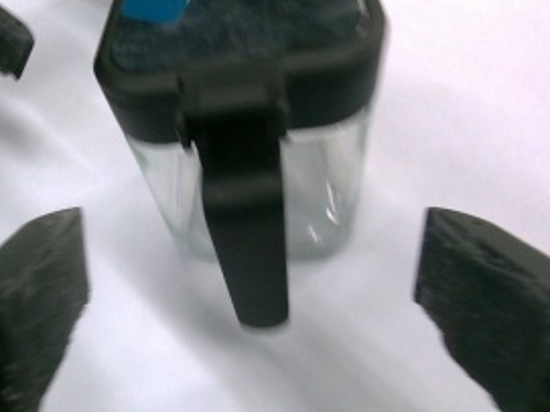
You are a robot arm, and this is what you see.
I want to know how far the jar at x=250, y=183 is from the camera.
Answer:
94 mm
Between the spot at x=234, y=35 and the spot at x=291, y=400, which is further from where the shot was taken?
Answer:
the spot at x=291, y=400
How far is it from the jar at x=250, y=183 over to the spot at x=210, y=344?
Answer:
79 mm
What's the camera's distance to the spot at x=120, y=382?
Answer:
144 mm
